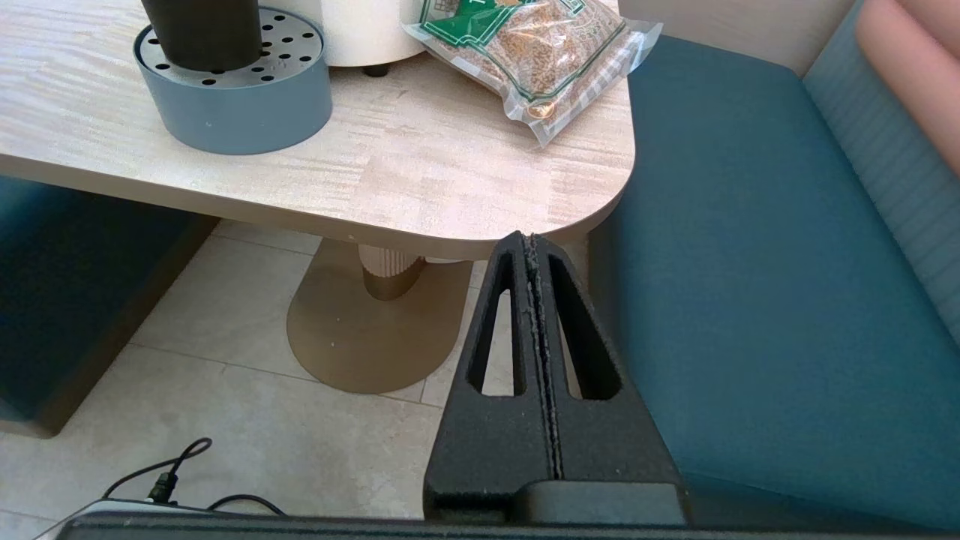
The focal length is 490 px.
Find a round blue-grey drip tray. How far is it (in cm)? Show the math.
Location: (248, 109)
Opposite edges: (153, 98), (327, 69)
Apparent size = √((327 − 153)² + (98 − 69)²) = 176 px
Physical size ≈ 11.2 cm
Distance = focal length × physical size ÷ apparent size = 490 × 11.2 ÷ 176 = 31.2 cm
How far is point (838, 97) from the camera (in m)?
1.09
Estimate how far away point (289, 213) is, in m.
0.31
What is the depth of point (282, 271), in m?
1.14
